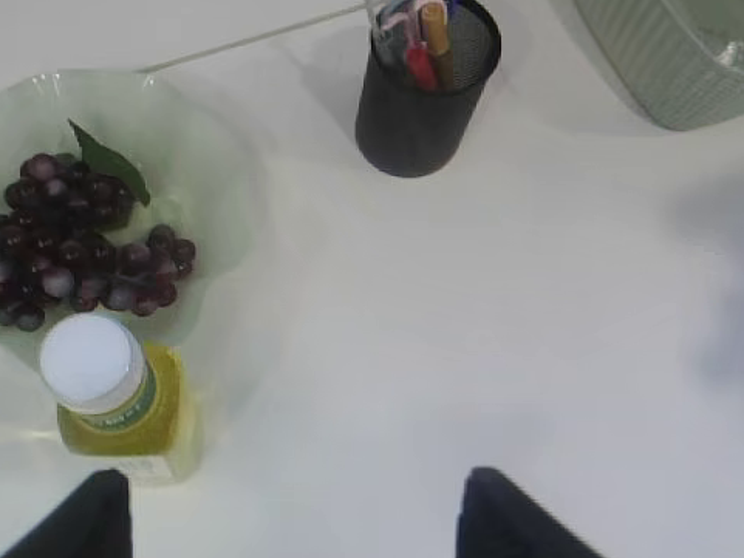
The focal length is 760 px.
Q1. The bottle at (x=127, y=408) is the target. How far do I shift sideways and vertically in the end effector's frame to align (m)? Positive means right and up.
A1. [-0.070, -0.081]

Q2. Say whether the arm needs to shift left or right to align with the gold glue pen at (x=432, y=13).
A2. right

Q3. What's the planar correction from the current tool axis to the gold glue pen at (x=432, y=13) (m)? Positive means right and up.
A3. [0.084, 0.080]

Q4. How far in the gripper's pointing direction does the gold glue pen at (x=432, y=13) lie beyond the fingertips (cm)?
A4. 38.0

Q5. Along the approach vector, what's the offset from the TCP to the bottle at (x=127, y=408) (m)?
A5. 0.193

